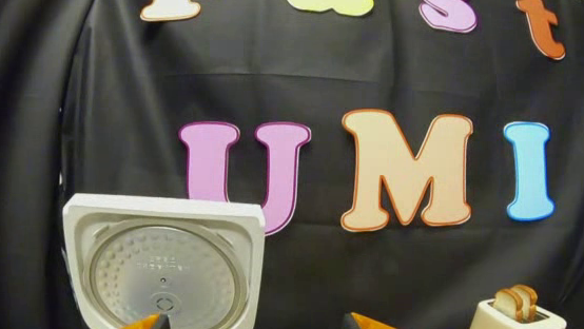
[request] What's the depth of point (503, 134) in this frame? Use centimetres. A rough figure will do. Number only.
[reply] 81
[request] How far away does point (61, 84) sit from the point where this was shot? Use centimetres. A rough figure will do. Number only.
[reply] 66
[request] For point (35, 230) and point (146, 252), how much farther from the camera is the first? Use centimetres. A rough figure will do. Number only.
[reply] 23
